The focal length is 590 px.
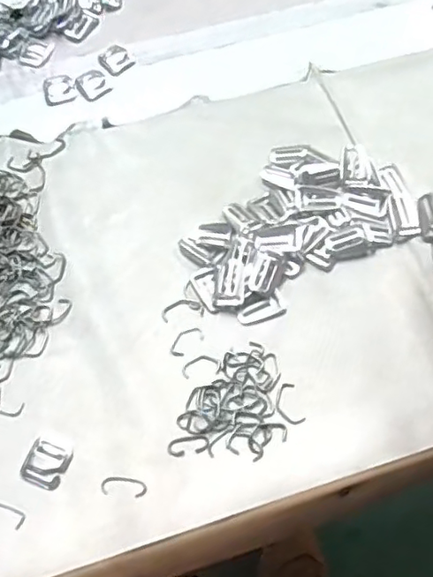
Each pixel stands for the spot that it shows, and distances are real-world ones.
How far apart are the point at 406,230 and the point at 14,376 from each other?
13.89 inches

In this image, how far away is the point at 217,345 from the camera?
19.07 inches

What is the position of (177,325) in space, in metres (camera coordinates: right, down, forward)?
(-0.033, 0.031, 0.495)

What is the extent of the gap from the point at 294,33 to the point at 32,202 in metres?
0.332

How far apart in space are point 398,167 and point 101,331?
12.12 inches

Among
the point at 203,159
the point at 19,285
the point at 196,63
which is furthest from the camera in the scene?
the point at 196,63

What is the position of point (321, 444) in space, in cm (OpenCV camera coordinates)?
(7.9, 11.7, 44.7)

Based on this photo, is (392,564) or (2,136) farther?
(392,564)

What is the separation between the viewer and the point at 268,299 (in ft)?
1.626

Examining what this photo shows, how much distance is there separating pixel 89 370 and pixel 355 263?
24.2cm

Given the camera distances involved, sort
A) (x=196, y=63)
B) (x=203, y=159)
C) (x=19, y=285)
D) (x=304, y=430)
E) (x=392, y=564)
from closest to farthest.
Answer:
(x=304, y=430)
(x=19, y=285)
(x=203, y=159)
(x=196, y=63)
(x=392, y=564)

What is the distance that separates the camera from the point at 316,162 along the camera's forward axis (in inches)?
21.11

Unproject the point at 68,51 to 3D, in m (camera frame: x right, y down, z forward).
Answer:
(-0.160, -0.256, 0.632)

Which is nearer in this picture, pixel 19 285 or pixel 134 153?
pixel 19 285

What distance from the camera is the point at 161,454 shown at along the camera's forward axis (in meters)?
0.447

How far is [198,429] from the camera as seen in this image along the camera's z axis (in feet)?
1.493

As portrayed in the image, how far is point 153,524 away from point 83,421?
3.71 inches

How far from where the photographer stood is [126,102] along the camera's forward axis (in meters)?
0.602

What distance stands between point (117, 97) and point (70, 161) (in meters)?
0.092

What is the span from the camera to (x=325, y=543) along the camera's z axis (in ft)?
3.823

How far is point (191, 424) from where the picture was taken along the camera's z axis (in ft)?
1.499

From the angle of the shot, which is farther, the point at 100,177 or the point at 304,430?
the point at 100,177

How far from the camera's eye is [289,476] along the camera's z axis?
439 millimetres
